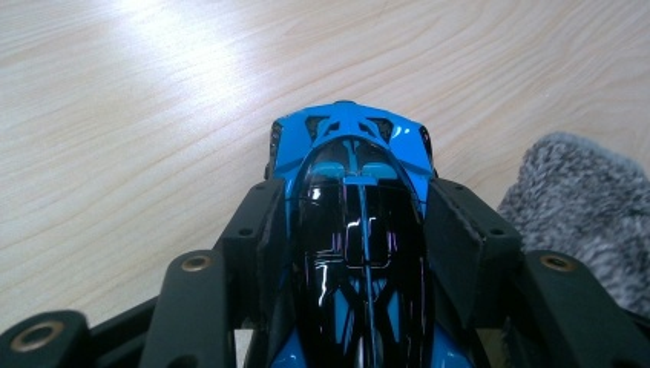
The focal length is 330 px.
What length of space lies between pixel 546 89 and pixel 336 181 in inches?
7.14

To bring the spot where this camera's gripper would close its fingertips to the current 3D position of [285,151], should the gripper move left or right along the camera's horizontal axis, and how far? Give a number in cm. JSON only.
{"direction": "left", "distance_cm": 2.3}

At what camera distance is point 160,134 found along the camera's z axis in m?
0.17

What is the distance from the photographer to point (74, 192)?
14.2cm

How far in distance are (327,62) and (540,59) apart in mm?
146

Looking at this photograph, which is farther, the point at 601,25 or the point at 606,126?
the point at 601,25

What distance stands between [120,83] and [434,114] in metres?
0.18

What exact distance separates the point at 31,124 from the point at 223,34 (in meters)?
0.12

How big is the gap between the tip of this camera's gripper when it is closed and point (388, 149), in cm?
2.5

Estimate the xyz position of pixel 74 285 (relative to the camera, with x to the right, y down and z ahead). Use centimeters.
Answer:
(-9.1, 3.7, 12.0)

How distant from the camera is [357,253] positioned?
83 millimetres

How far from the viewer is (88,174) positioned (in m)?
0.15

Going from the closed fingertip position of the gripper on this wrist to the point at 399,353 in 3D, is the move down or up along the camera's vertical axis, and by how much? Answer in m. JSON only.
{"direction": "down", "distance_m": 0.030}

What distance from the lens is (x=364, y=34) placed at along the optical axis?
0.23m

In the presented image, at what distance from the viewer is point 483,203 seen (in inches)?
3.12

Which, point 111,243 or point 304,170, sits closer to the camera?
point 304,170

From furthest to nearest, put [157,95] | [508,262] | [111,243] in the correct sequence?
[157,95] > [111,243] > [508,262]

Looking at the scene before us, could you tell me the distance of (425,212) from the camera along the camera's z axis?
0.333 ft

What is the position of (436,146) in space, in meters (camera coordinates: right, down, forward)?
(0.057, -0.019, 0.171)

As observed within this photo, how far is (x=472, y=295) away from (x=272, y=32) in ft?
0.69

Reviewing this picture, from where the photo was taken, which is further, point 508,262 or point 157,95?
point 157,95

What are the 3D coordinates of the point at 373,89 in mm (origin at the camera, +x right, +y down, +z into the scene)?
(28, -55, 194)

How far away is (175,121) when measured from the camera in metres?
0.17

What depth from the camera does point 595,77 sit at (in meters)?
0.21

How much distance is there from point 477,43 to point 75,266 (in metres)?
0.26

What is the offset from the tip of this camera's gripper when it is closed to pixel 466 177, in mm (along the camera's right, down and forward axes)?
(59, -11, 47)

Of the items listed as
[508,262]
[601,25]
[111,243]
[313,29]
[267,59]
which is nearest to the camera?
[508,262]
